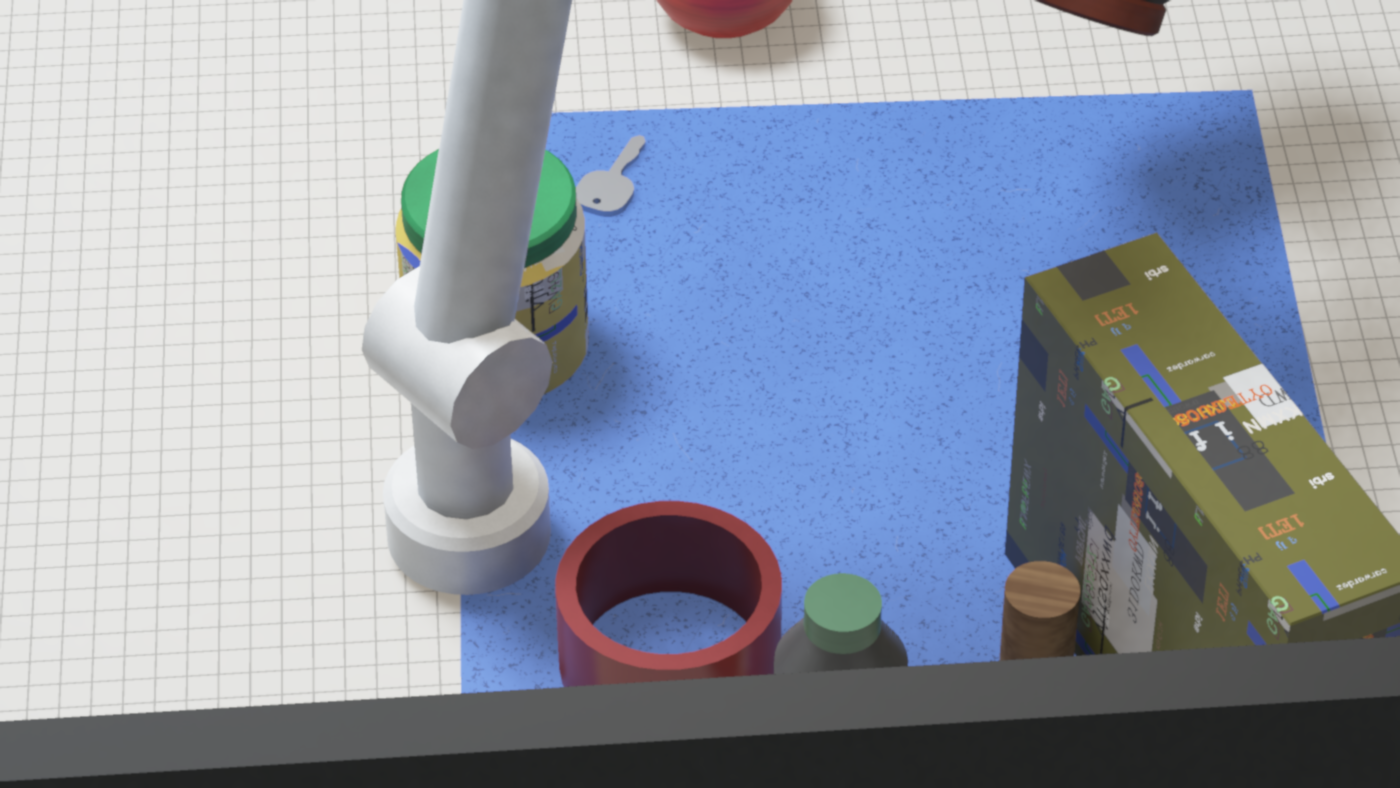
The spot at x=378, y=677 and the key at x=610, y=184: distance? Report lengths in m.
0.31 meters
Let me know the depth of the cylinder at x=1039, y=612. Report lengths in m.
1.63 meters
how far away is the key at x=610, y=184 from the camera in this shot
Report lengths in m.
1.88 meters
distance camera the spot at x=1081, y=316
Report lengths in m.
1.59 meters
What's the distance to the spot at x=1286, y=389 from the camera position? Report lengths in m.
1.79 meters
